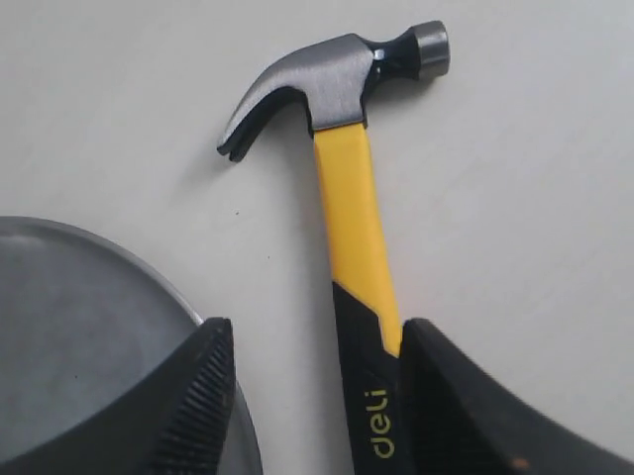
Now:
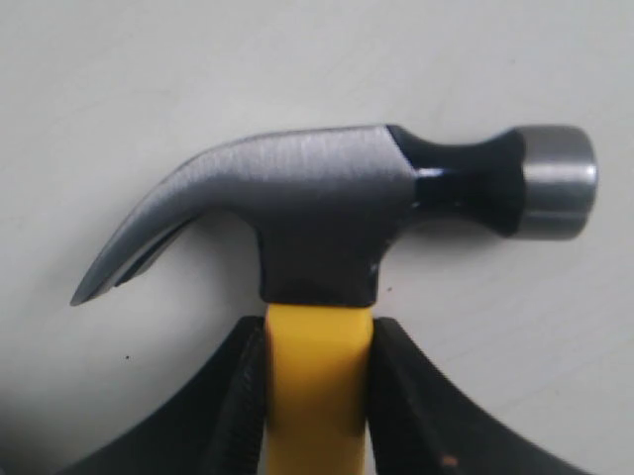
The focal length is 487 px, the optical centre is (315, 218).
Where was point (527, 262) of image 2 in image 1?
[440, 107]
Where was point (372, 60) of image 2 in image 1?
[346, 31]
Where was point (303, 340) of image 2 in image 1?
[335, 145]
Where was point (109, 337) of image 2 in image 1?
[226, 204]
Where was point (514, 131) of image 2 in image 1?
[411, 31]
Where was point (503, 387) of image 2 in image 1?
[445, 176]
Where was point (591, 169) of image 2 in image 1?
[445, 35]
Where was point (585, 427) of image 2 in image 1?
[493, 187]
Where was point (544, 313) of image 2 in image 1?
[455, 131]
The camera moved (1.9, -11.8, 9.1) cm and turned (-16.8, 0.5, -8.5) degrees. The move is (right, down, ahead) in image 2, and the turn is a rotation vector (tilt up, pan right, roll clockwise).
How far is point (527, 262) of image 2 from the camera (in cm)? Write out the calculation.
Match in image 1: (440, 107)
Lens distortion: small
Corrected for the turn = (440, 107) rotated by (16.8, -0.5, 8.5) degrees = (478, -35)
Disparity in y = -35 - 262 = -297 px
Pixels from centre = -35 - 218 = -253 px
Depth = (focal length × move down - pixels from centre × move ahead) / disparity = (487 × (-11.8) - (-253) × 9.1) / (-297) = (-5746.6 - (-2302.3)) / (-297) = -3444.3 / (-297) = 11.6 cm
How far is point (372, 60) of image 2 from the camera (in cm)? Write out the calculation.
Match in image 1: (346, 31)
Lens distortion: small
Corrected for the turn = (346, 31) rotated by (16.8, -0.5, 8.5) degrees = (391, -151)
Disparity in y = -151 - 60 = -211 px
Pixels from centre = -151 - 218 = -369 px
Depth = (focal length × move down - pixels from centre × move ahead) / disparity = (487 × (-11.8) - (-369) × 9.1) / (-211) = (-5746.6 - (-3357.9)) / (-211) = -2388.7 / (-211) = 11.3 cm
